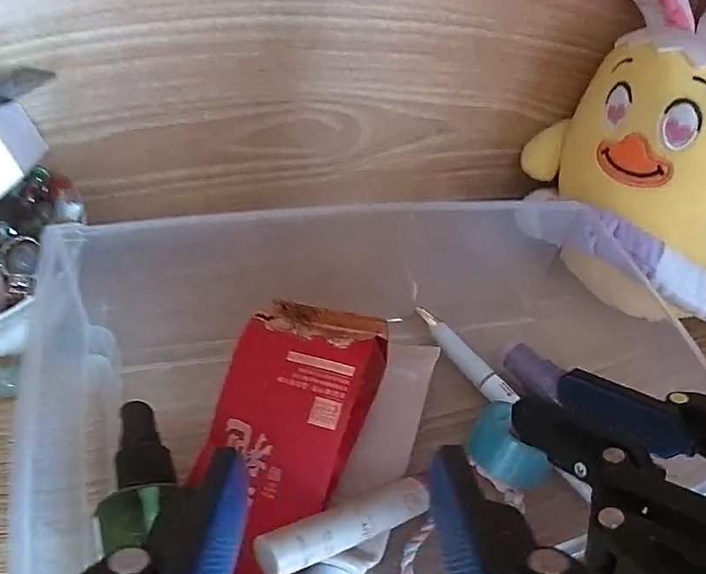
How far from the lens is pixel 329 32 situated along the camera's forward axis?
26.4cm

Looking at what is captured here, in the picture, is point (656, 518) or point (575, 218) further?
point (575, 218)

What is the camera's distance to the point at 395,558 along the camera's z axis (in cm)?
18.7

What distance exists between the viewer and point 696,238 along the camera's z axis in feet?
0.785

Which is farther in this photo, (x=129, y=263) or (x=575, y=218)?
(x=575, y=218)

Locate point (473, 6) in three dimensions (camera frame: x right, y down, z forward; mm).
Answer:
(71, -166, 276)

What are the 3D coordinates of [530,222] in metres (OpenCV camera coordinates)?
(0.090, -0.034, 0.260)

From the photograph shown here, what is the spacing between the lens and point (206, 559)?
0.076 metres

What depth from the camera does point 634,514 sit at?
0.361 ft

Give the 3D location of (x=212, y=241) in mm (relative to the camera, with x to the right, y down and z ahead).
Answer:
(-58, -19, 214)

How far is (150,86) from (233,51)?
47 millimetres

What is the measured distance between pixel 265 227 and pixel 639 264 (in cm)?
18.3

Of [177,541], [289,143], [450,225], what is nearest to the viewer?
[177,541]

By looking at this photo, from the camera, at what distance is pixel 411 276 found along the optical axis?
10.42 inches

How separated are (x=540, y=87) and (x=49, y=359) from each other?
1.083 ft

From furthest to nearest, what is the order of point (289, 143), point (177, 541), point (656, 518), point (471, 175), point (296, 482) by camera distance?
point (471, 175) → point (289, 143) → point (296, 482) → point (656, 518) → point (177, 541)

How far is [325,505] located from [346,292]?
0.367 feet

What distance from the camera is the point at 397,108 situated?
1.022ft

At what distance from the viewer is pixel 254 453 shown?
18.9 cm

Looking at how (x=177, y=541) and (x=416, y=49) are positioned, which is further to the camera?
(x=416, y=49)

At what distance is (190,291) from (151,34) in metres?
0.133

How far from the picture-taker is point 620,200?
26.5 cm

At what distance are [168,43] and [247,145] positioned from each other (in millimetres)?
77
